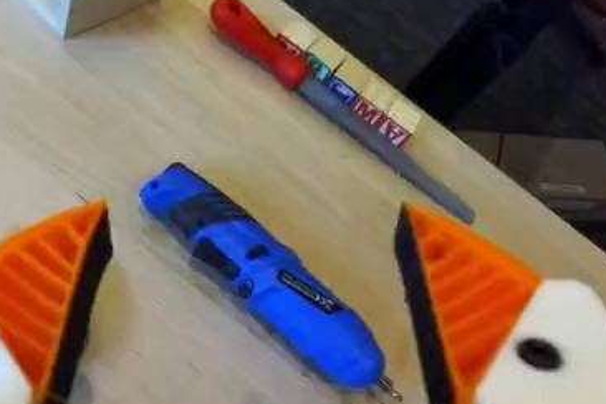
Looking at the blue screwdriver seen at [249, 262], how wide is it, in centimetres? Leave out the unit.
4.8
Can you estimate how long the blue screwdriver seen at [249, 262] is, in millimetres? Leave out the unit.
236
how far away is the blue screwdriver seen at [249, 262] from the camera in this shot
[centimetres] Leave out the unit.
40.6
